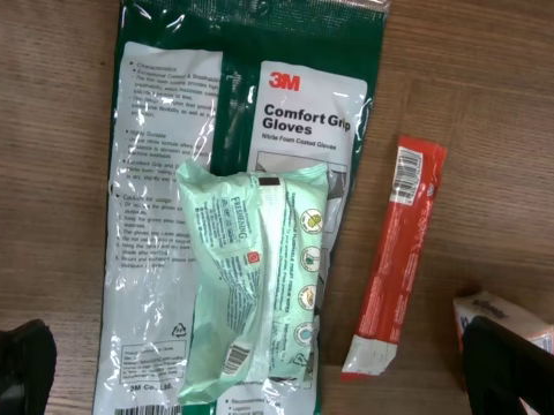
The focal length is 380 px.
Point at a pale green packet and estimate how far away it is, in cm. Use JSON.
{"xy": [255, 211], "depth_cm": 18.0}
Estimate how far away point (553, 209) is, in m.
0.244
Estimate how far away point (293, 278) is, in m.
0.185
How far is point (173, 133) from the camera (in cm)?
19.3
